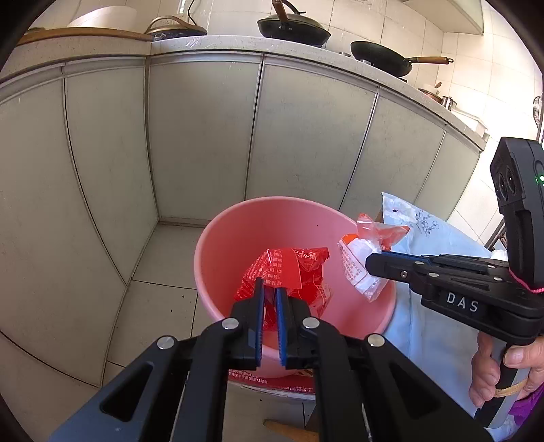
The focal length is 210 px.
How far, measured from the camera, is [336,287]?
0.31m

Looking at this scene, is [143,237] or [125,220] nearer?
[125,220]

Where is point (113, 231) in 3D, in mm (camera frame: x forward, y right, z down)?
(484, -458, 1)

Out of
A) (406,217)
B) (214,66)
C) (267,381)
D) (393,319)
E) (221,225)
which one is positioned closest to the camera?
(393,319)

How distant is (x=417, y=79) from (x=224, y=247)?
5.180ft

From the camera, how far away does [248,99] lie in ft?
1.84

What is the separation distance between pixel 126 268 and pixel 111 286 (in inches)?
4.07

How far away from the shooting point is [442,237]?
0.32 metres

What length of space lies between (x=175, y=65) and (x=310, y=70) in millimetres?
425

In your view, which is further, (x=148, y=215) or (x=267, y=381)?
(x=148, y=215)

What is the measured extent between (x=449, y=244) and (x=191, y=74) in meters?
0.82

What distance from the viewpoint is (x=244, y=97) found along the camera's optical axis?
0.56 meters

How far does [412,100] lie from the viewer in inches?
20.74

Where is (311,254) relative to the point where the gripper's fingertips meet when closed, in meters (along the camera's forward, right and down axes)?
(0.035, 0.033, -0.016)

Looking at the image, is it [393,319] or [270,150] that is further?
[270,150]

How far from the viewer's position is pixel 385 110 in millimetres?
574

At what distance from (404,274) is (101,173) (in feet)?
2.03

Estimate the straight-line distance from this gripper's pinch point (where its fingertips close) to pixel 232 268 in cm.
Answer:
16.9

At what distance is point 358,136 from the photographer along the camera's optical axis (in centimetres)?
64.8

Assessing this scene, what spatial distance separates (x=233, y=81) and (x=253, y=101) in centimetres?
9.6

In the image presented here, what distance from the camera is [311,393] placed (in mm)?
291

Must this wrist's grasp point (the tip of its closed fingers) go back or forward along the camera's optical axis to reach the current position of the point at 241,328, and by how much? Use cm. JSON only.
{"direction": "back", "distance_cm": 5.3}

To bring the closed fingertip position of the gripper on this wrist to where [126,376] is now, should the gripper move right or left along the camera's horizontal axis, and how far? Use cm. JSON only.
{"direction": "left", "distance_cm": 4.8}

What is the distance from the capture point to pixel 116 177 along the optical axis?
0.47 m

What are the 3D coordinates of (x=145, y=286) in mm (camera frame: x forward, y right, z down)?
(634, -446, 198)

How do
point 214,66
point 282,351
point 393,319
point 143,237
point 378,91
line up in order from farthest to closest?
point 143,237, point 378,91, point 214,66, point 393,319, point 282,351

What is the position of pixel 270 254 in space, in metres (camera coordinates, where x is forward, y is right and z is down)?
(0.138, 0.000, 0.015)
